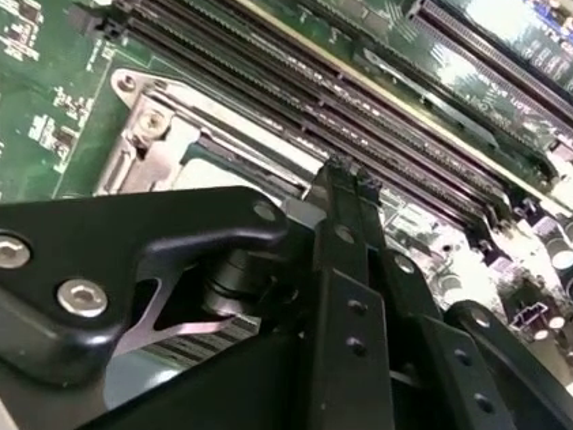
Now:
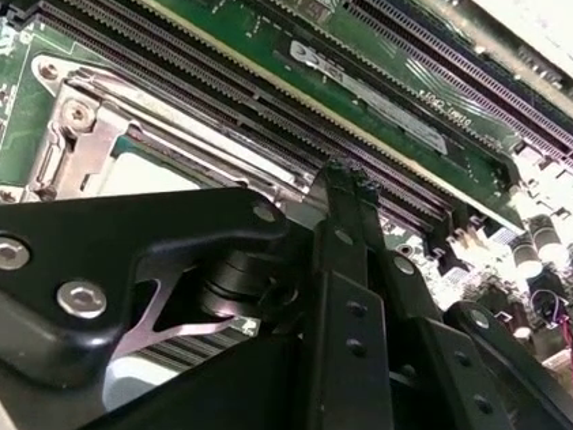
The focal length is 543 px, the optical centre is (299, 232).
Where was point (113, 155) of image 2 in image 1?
[182, 162]
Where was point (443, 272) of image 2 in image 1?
[488, 263]
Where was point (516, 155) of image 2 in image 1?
[550, 153]
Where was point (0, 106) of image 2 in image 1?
[75, 119]
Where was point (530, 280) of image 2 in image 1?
[562, 272]
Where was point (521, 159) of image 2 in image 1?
[555, 157]
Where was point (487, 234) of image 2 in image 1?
[531, 225]
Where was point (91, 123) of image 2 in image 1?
[165, 131]
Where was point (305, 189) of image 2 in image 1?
hidden
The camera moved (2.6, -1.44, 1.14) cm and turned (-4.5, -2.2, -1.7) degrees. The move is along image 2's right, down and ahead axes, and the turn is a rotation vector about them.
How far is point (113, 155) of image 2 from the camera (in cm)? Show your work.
In image 1: (182, 162)
Lens distortion: small
Without the rotation = (182, 162) rotated by (4.5, 2.2, 1.7) degrees = (205, 116)
Disparity in x = 205 - 113 = 92 px
Pixels from centre = 205 - 299 = -94 px
Depth = (focal length · move right - pixels from centre · move ahead) / disparity = (543 · 2.6 - (-94) · 1.14) / 92 = (1411.8 - (-107.16)) / 92 = 1518.96 / 92 = 16.5 cm
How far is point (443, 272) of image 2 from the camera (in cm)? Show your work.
In image 1: (488, 263)
Lens distortion: small
Without the rotation = (488, 263) rotated by (4.5, 2.2, 1.7) degrees = (511, 226)
Disparity in x = 511 - 443 = 68 px
Pixels from centre = 511 - 299 = 212 px
Depth = (focal length · move right - pixels from centre · move ahead) / disparity = (543 · 2.6 - 212 · 1.14) / 68 = (1411.8 - 241.68) / 68 = 1170.12 / 68 = 17.2 cm
